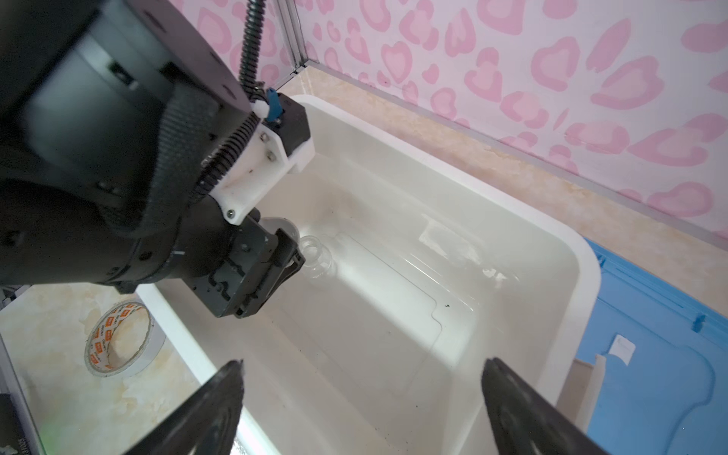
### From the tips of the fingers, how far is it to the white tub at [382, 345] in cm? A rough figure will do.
Close to 24 cm.

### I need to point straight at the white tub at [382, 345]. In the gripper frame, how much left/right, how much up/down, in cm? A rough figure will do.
The gripper should go 3 cm to the right and 18 cm down.

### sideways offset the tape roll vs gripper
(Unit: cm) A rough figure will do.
Something like 35 cm to the left.

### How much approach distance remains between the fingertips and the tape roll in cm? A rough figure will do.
19 cm in the pointing direction.

